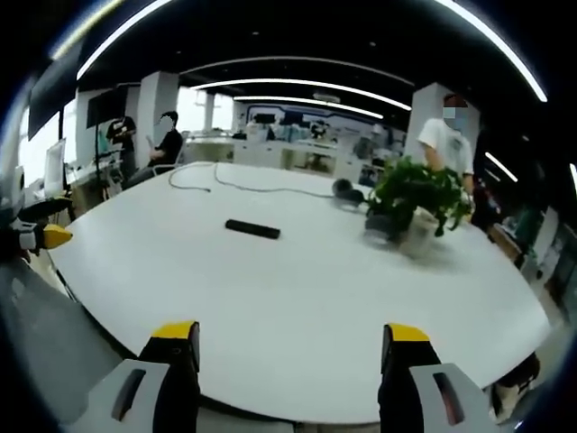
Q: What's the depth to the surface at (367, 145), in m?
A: 2.841 metres, roughly.
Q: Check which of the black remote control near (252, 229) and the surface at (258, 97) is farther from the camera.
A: I'd go with the surface at (258, 97).
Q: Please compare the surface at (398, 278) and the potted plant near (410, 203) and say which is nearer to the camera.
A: The surface at (398, 278) is nearer the lens.
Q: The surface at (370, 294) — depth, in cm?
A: Somewhere near 34.3 centimetres.
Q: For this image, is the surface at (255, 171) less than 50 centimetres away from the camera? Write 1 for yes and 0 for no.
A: 0
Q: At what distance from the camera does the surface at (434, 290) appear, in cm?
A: I'd say 35.6 centimetres.
